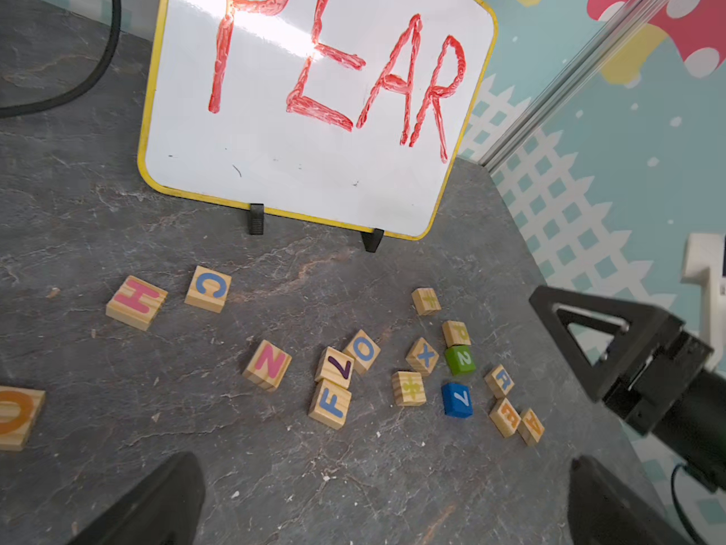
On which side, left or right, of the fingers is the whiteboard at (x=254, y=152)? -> Hmm, left.
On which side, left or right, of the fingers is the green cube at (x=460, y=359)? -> Hmm, right.
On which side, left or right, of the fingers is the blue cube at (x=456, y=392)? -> Hmm, right.
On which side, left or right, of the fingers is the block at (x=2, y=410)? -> Hmm, left.
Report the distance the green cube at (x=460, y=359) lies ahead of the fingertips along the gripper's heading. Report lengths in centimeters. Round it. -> It's 29 centimeters.
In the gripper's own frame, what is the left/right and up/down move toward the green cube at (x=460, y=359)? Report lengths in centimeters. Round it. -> The gripper should go 10 centimeters to the right and 21 centimeters down.
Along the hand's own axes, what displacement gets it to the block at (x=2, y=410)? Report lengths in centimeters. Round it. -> Using the gripper's own axes, the move from the fingertips to the block at (x=2, y=410) is 22 centimeters to the left, 8 centimeters down and 9 centimeters forward.
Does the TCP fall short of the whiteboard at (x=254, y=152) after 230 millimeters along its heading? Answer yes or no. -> yes
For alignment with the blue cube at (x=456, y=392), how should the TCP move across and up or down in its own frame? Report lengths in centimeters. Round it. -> To center the blue cube at (x=456, y=392) on the tool axis, the gripper moves 9 centimeters to the right and 22 centimeters down.
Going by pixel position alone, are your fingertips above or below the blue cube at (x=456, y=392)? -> The fingertips appear below the blue cube at (x=456, y=392) in the 2D image.
